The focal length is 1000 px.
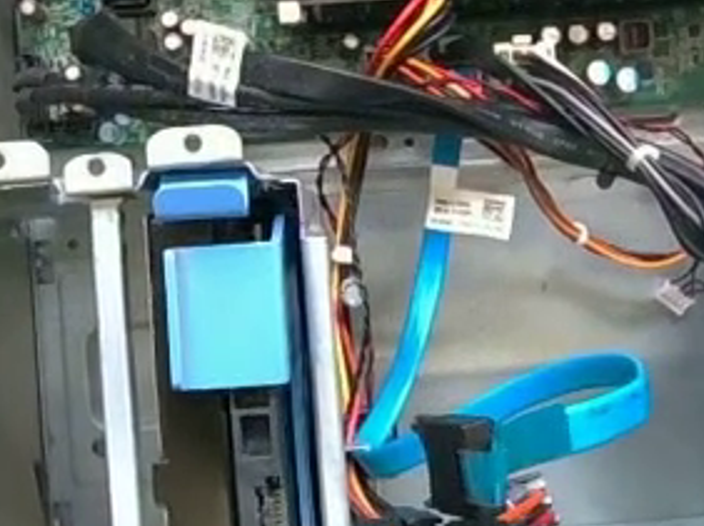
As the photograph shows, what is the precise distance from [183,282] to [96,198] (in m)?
0.023

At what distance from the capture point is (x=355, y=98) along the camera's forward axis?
0.821 feet

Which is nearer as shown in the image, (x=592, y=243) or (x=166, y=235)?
(x=166, y=235)

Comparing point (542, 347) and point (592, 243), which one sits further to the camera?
point (542, 347)

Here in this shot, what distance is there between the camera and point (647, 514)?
344mm

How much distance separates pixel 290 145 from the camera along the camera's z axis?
0.316m

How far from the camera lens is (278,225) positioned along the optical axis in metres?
0.191

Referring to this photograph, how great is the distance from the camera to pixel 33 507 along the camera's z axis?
317 millimetres

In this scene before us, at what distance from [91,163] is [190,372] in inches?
1.67

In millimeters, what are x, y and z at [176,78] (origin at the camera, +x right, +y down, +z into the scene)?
(-46, -48, 256)

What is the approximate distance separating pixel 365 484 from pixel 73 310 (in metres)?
0.136

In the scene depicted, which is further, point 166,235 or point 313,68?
point 313,68

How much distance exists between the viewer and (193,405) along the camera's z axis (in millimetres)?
188

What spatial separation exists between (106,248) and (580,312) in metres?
0.199

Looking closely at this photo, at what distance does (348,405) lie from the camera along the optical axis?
259 millimetres

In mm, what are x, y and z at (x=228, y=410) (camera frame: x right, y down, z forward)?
(-23, 27, 188)

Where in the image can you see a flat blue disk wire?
(547, 397)

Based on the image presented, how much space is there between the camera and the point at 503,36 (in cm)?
31.3
